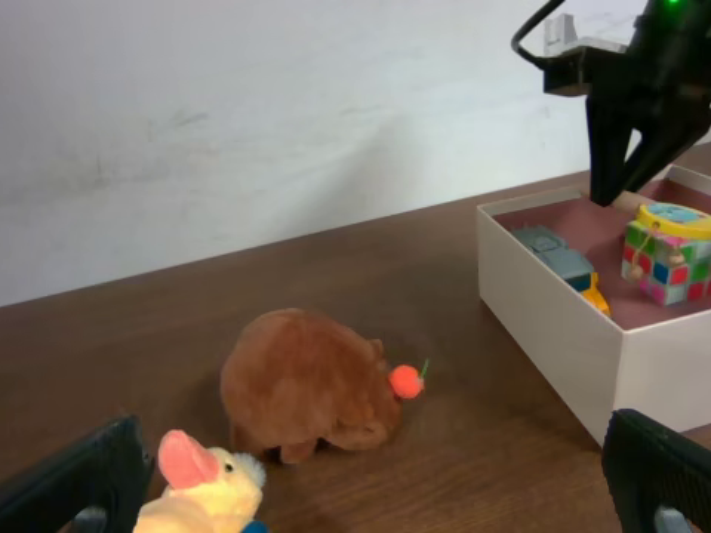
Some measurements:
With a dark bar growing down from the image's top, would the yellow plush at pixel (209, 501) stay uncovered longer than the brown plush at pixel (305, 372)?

yes

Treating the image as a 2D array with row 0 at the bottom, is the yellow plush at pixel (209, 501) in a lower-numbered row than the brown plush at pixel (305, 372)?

yes

